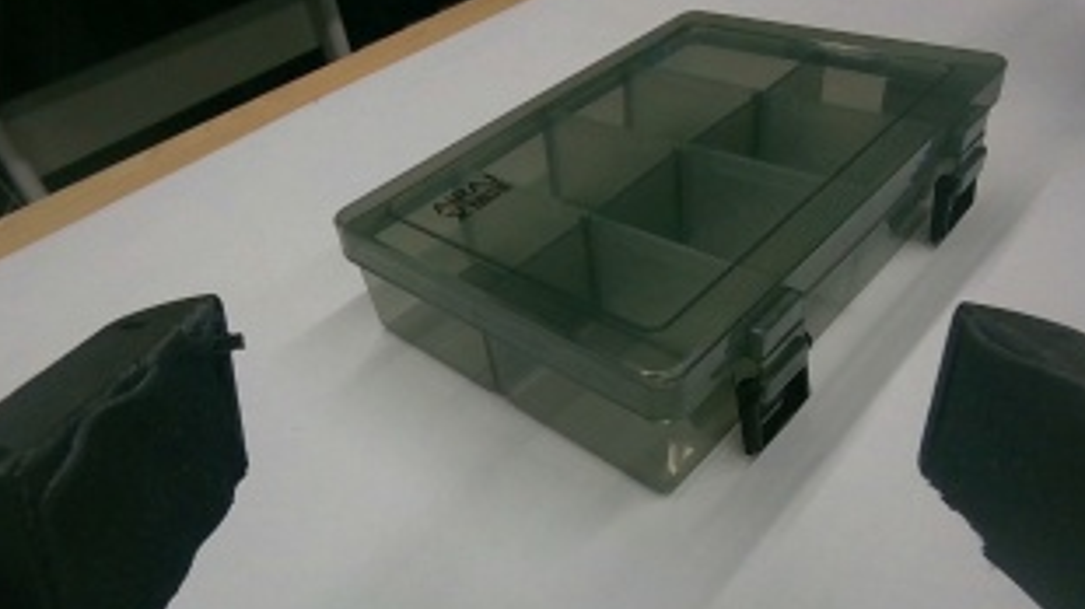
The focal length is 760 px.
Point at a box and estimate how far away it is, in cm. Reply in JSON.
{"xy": [617, 253], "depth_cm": 22.0}
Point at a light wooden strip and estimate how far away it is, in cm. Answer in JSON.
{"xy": [71, 197], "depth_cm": 44.1}
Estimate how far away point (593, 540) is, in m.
0.19
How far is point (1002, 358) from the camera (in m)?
0.08
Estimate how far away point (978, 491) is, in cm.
8.4
